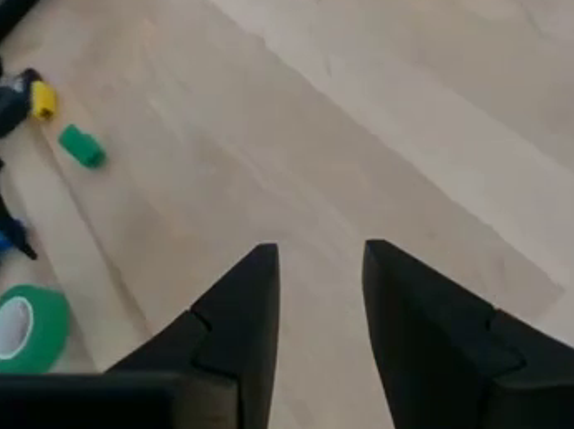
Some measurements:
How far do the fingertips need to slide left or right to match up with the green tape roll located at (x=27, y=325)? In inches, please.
left 7.2 inches

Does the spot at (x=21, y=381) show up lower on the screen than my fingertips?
yes

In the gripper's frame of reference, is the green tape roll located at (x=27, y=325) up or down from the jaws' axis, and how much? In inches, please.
down 7.1 inches

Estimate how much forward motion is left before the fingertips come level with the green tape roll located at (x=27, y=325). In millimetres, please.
222 millimetres

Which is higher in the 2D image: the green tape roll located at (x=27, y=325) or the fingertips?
the fingertips

